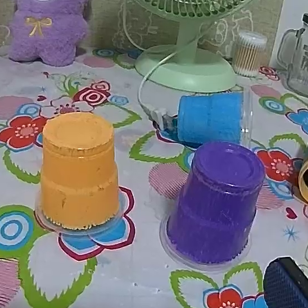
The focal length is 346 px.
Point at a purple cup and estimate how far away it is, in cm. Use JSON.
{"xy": [218, 210], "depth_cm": 22.6}
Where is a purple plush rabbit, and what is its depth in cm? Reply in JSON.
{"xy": [49, 7], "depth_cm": 51.7}
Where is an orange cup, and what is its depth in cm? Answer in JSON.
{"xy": [77, 176], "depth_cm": 24.7}
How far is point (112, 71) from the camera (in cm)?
55.8
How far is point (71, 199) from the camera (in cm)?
25.6
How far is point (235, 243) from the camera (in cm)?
24.3
